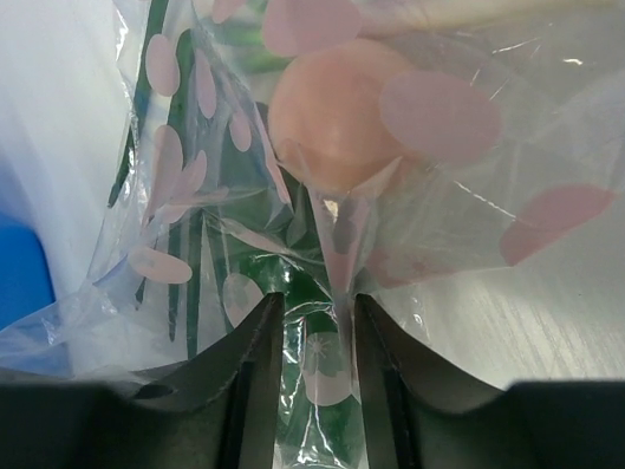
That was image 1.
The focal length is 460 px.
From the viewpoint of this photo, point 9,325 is 39 cm away.
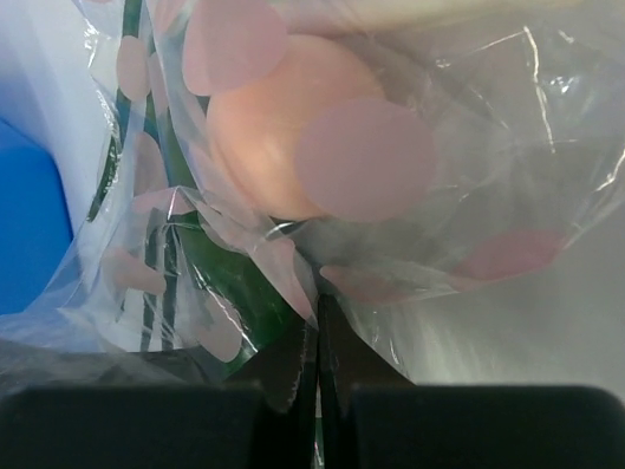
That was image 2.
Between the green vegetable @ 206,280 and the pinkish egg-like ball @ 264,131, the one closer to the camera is the pinkish egg-like ball.
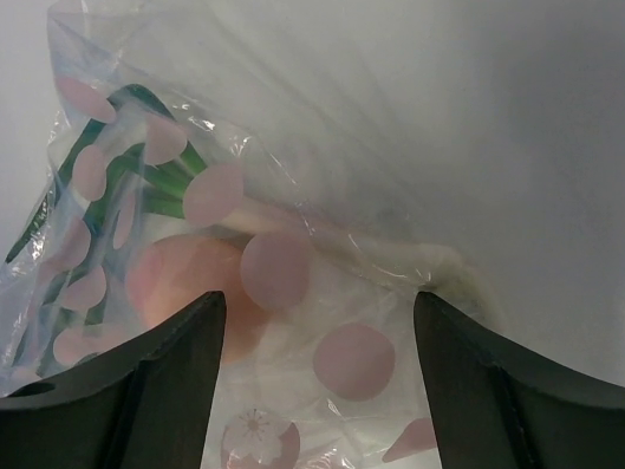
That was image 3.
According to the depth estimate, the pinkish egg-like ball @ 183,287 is 17 cm from the camera.
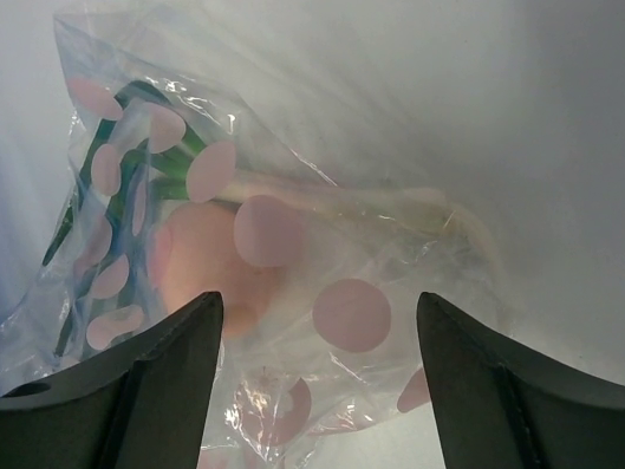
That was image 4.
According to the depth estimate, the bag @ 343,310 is 17 cm from the camera.
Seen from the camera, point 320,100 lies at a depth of 17 cm.
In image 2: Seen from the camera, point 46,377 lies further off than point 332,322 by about 6 cm.
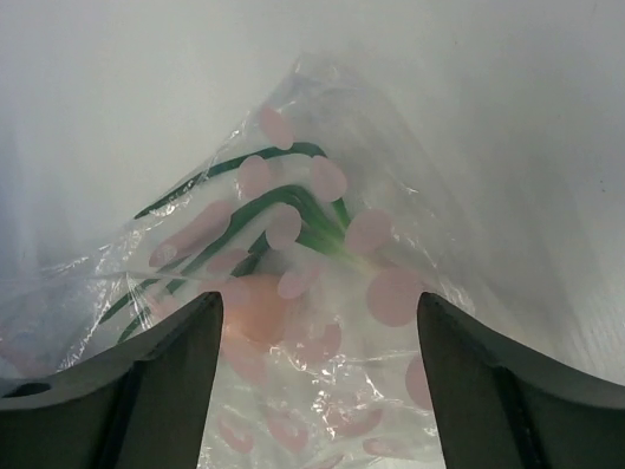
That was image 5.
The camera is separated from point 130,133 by 35 cm.
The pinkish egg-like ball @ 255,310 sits 28 cm from the camera.
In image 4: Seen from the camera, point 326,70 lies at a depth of 17 cm.
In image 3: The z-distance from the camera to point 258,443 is 17 cm.
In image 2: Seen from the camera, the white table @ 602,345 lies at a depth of 11 cm.
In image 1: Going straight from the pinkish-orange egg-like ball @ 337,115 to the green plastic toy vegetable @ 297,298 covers 6 cm.
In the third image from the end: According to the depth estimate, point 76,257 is 24 cm from the camera.
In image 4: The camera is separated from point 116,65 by 24 cm.
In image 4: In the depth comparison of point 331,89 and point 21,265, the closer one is point 331,89.
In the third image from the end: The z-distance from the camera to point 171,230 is 18 cm.
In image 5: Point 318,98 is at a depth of 28 cm.
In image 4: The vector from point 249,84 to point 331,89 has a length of 4 cm.
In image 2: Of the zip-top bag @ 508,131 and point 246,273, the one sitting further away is point 246,273.
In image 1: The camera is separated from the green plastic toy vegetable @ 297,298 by 16 cm.
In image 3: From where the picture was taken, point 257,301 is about 16 cm away.
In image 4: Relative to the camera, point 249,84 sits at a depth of 19 cm.
